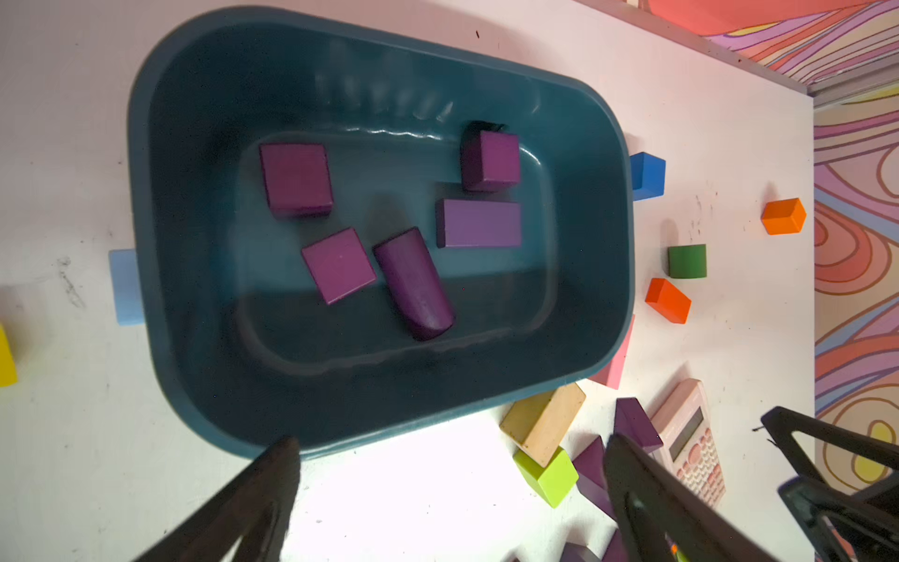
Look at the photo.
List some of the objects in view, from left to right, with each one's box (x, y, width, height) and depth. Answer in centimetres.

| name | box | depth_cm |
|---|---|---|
| blue block | [109, 249, 36, 77] | 12.7 |
| dark teal plastic bin | [128, 7, 506, 450] | 16.3 |
| purple block | [259, 143, 74, 74] | 15.1 |
| purple block | [302, 228, 74, 77] | 15.9 |
| purple block | [374, 228, 81, 112] | 17.8 |
| purple block | [437, 199, 85, 49] | 20.1 |
| purple block | [461, 131, 60, 61] | 19.6 |
| natural wooden block | [500, 384, 86, 83] | 21.9 |
| lime green block | [514, 447, 65, 62] | 22.5 |
| pink block | [589, 317, 46, 73] | 25.1 |
| purple block | [614, 398, 49, 55] | 28.2 |
| blue block | [630, 152, 36, 49] | 26.5 |
| orange block | [646, 278, 46, 46] | 30.0 |
| pink calculator | [652, 378, 73, 129] | 31.5 |
| lime green block | [668, 244, 39, 35] | 30.5 |
| orange block | [762, 198, 45, 37] | 37.6 |

